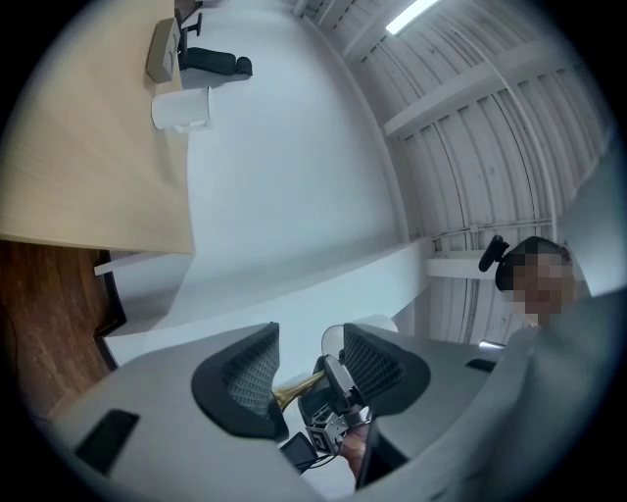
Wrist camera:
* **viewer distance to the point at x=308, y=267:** 115.1 cm.
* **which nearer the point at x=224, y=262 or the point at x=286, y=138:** The point at x=224, y=262.
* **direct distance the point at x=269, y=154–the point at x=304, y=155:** 30.2 cm.
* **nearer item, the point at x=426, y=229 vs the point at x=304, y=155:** The point at x=304, y=155.
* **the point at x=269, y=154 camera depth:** 104.5 cm.
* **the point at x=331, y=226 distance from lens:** 125.5 cm.
